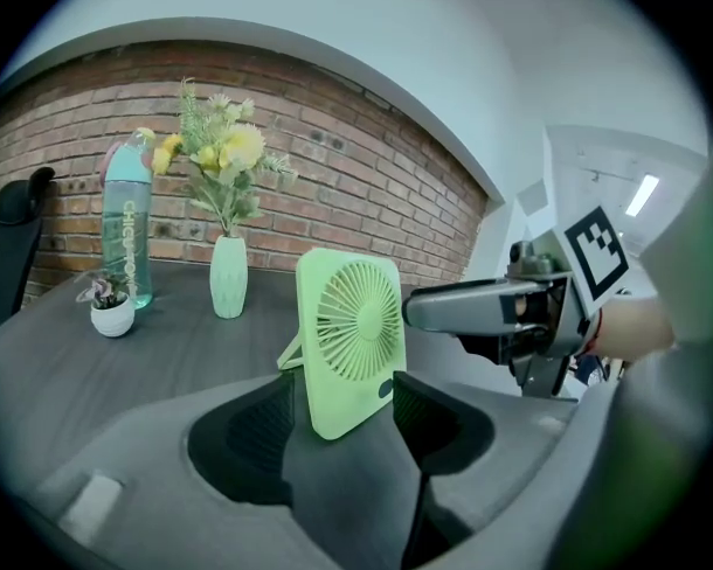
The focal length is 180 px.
**Question:** camera to the fan seen at (351,339) distance pls
[centimetres] Format: JSON
**Answer:** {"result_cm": 14.8}

**Question:** Judging by depth only, is the spot at pixel (192,241) nearer to the viewer than the spot at pixel (491,209)? Format: JSON
**Answer:** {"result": true}

**Question:** Depth-wise, which is further back, the spot at pixel (318,245) or the spot at pixel (437,219)? Format: JSON
**Answer:** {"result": "spot at pixel (437,219)"}

